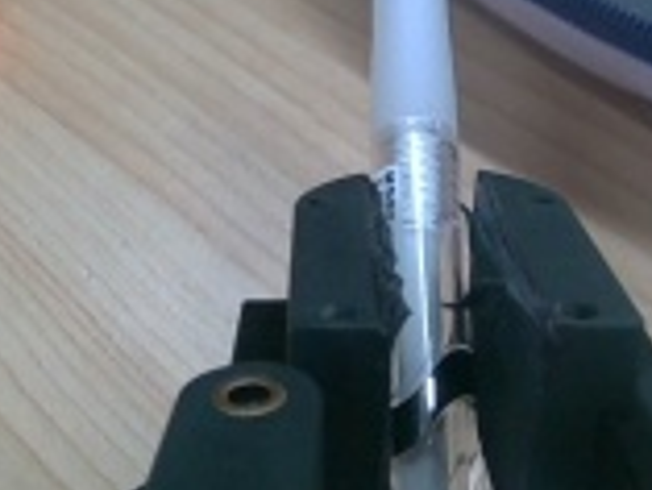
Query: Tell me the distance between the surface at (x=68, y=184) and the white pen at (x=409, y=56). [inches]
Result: 4.1
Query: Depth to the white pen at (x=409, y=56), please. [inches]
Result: 4.2
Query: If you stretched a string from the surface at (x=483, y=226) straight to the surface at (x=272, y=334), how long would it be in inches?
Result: 0.9
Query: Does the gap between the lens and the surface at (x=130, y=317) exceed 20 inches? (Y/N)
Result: N.
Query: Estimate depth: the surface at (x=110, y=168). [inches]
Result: 7.4
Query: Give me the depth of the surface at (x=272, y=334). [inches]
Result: 3.4
